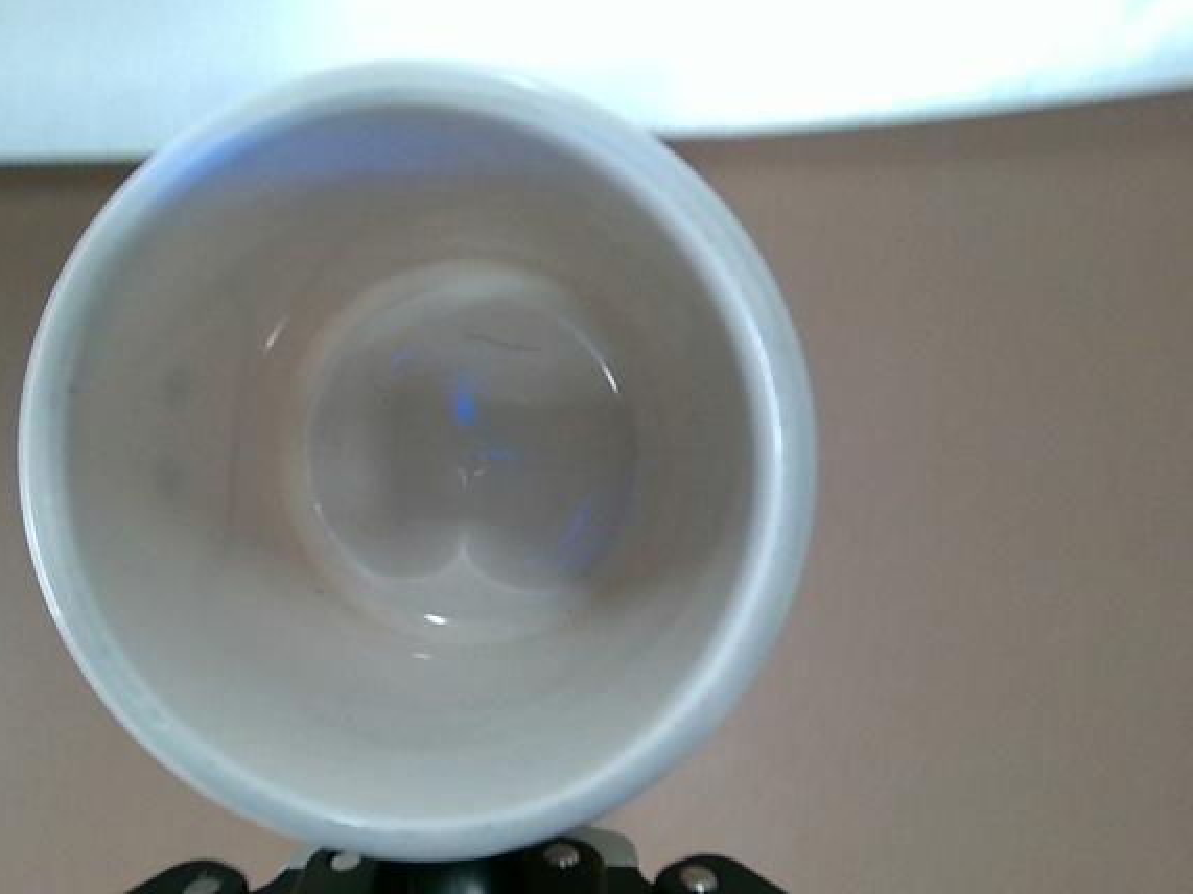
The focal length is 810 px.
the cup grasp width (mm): 95
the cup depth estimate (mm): 178
